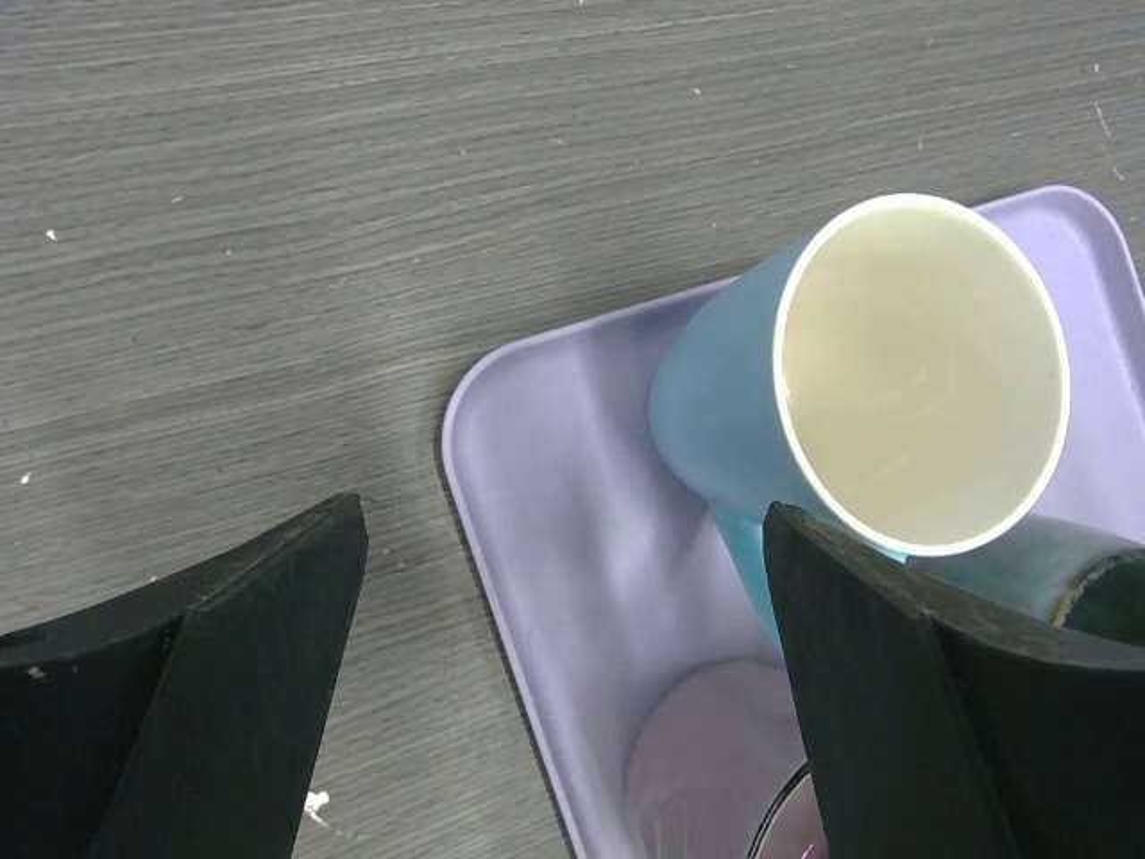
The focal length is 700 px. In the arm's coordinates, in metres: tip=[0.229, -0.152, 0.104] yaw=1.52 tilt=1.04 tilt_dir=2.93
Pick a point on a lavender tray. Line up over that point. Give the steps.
Lavender tray: at (614, 591)
Going straight down, the gripper lands at: (494, 516)
Error right in the image ~ 0.042 m
Error up in the image ~ -0.025 m
Image right, in the arm's axes = (cos(yaw), sin(yaw)) = (cos(1.52), sin(1.52)) = (0.051, 0.999)
Image up, in the arm's axes = (-sin(yaw), cos(yaw)) = (-0.999, 0.051)
Move = error right * image right + error up * image up = 0.042 * (0.051, 0.999) + (-0.025) * (-0.999, 0.051) = (0.027, 0.041) m
Target = tip + move = (0.229, -0.152) + (0.027, 0.041) = (0.256, -0.111) m
Length of the move = sqrt(0.027**2 + 0.041**2) = 0.049 m
Already lined up (within 0.02 m)? 0.049 >= 0.02, so no
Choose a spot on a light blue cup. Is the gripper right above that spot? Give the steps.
Light blue cup: at (872, 383)
Going straight down, the gripper lands at: (494, 516)
Error right in the image ~ 0.110 m
Error up in the image ~ 0.042 m
Image right, in the arm's axes = (cos(yaw), sin(yaw)) = (cos(1.52), sin(1.52)) = (0.051, 0.999)
Image up, in the arm's axes = (-sin(yaw), cos(yaw)) = (-0.999, 0.051)
Move = error right * image right + error up * image up = 0.110 * (0.051, 0.999) + 0.042 * (-0.999, 0.051) = (-0.036, 0.112) m
Target = tip + move = (0.229, -0.152) + (-0.036, 0.112) = (0.193, -0.040) m
Length of the move = sqrt((-0.036)**2 + 0.112**2) = 0.118 m
Lined up (within 0.02 m)? 0.118 >= 0.02, so no
